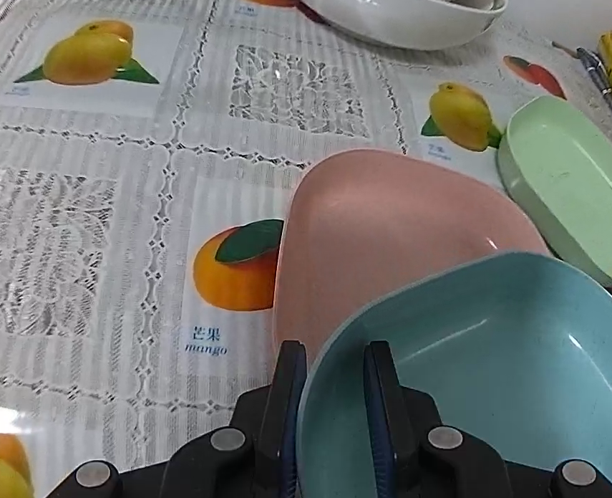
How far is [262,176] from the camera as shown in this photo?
0.212 m

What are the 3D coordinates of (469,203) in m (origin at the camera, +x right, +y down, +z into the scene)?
(0.085, -0.024, 0.217)

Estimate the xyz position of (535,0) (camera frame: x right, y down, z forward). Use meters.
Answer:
(0.272, -0.301, 0.417)

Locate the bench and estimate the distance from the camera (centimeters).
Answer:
[54,204], 17.4 centimeters

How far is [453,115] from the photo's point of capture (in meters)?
0.275

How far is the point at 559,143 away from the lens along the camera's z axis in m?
0.303

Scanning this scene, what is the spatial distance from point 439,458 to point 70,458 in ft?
0.429

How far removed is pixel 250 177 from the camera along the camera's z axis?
0.689 feet

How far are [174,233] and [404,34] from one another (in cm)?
19.9

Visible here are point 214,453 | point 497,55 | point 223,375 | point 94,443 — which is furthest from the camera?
point 497,55

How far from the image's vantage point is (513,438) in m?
0.132

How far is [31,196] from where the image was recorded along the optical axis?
17.2 cm

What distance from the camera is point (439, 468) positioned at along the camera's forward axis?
72 mm

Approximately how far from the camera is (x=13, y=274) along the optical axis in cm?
15.5

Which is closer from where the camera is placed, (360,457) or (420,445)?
(420,445)

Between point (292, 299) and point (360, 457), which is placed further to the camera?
point (292, 299)

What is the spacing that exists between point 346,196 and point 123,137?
11.4 centimetres
